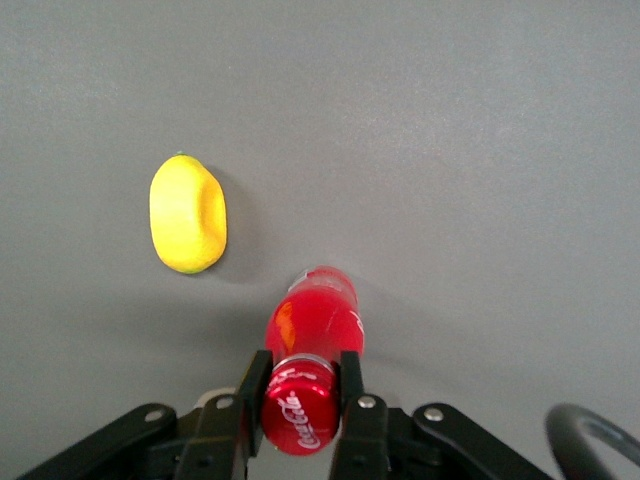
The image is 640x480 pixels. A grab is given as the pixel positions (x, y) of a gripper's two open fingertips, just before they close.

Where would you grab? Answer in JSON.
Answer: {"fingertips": [[183, 150], [205, 276]]}

